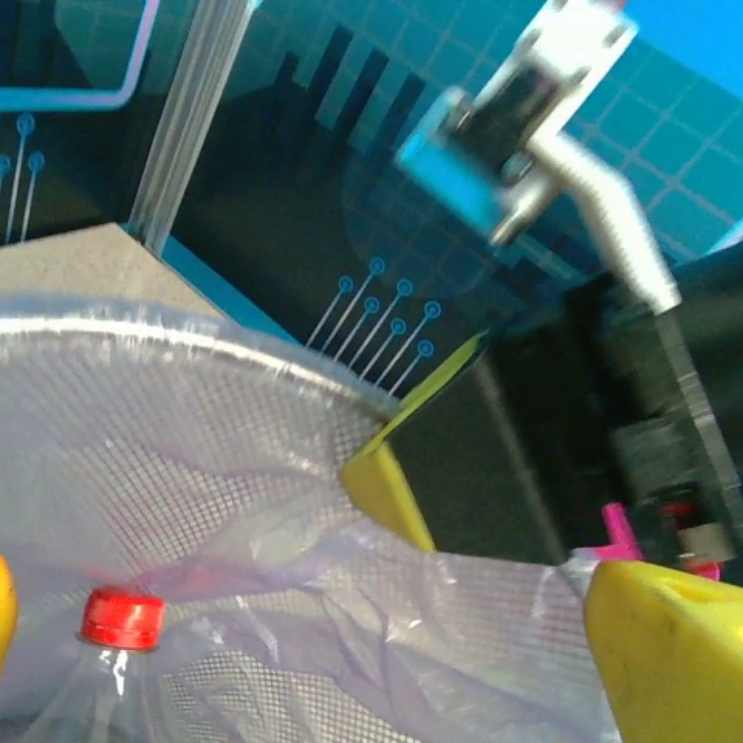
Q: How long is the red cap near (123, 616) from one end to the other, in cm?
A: Roughly 3.0 cm.
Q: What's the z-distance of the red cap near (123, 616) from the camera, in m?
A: About 0.221 m.
